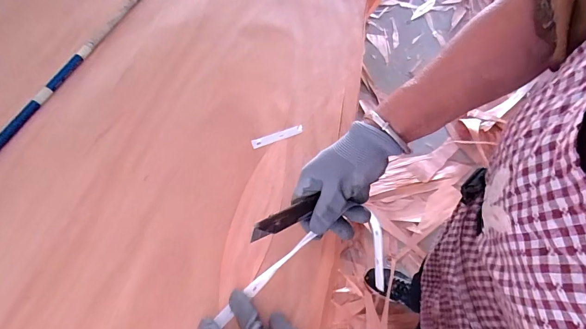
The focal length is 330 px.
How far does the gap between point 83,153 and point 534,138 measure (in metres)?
0.521

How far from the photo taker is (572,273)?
0.580ft

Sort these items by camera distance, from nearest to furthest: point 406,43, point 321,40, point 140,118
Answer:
point 140,118
point 321,40
point 406,43

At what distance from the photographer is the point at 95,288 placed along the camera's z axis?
376mm

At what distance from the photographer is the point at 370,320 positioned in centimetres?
105.1

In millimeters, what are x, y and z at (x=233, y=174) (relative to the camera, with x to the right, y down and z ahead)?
(-79, 13, 444)

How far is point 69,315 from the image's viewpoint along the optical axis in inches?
14.36

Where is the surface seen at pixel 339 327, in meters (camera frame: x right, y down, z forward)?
(0.148, 0.520, 1.059)

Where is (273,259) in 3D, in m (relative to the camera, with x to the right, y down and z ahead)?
(-0.023, 0.111, 0.391)

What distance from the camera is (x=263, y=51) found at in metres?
0.546

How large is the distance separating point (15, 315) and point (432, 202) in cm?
121.6

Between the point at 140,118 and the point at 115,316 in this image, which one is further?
the point at 140,118

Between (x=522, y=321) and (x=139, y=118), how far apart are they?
0.494m

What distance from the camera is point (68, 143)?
1.562 ft

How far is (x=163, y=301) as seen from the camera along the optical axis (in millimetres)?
372

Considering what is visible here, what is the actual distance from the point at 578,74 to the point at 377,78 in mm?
1433

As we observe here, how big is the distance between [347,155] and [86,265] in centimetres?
32.4

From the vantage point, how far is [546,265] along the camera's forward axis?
0.626 feet

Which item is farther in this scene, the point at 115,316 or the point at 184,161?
the point at 184,161

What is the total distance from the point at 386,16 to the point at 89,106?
1.678m

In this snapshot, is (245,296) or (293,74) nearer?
(245,296)

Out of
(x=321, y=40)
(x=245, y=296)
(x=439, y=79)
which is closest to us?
(x=439, y=79)

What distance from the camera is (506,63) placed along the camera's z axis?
11.76 inches
